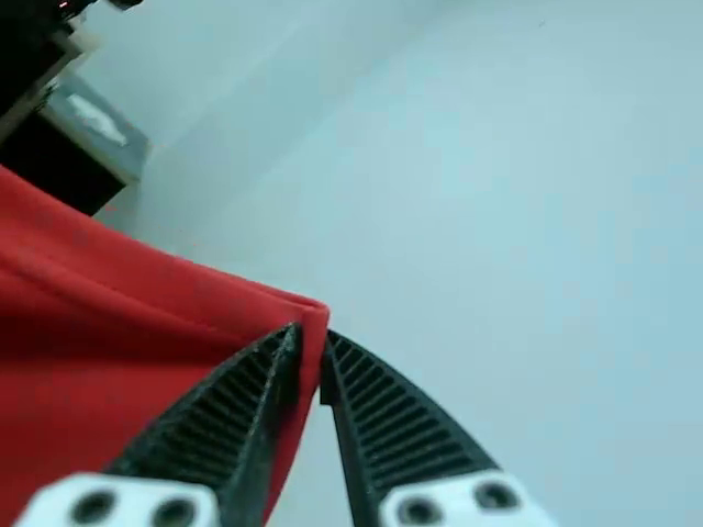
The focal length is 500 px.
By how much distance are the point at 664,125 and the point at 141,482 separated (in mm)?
662

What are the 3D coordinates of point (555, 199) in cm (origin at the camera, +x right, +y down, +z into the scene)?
(25.0, -6.9, 59.5)

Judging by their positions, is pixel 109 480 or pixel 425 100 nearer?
pixel 109 480

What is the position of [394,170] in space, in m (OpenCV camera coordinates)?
(0.076, -0.132, 0.756)

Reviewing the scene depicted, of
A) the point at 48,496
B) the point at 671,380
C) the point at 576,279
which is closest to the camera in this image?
the point at 48,496

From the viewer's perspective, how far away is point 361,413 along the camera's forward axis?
0.098 m

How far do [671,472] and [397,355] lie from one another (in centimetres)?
28.6

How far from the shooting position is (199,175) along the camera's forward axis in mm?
1024

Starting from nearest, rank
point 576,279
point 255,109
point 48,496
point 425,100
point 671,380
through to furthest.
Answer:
point 48,496, point 671,380, point 576,279, point 425,100, point 255,109

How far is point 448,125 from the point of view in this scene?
29.37 inches

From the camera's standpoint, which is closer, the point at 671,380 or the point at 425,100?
the point at 671,380

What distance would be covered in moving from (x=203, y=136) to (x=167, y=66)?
224mm

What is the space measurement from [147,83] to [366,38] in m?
0.546

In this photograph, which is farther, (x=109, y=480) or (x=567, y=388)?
(x=567, y=388)

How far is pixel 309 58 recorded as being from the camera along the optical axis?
1030 mm

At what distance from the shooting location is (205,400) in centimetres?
9.7

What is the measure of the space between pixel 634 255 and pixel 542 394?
6.85 inches

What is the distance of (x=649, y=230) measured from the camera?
521 millimetres

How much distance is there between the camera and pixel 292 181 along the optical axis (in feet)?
2.853

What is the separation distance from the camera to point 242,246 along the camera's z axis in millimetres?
854

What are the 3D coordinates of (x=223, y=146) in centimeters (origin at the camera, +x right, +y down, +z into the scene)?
(-25.0, -22.8, 102.9)

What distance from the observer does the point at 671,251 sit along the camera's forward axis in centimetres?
50.0

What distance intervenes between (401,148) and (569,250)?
1.036 ft
